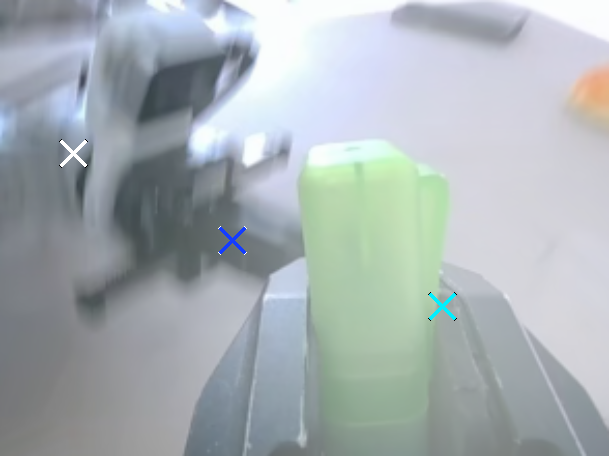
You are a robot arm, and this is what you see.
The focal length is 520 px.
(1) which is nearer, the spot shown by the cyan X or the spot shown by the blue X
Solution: spot shown by the cyan X
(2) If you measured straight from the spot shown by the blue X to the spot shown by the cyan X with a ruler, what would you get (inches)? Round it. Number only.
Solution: 6
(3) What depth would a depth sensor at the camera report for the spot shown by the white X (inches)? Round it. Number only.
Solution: 9
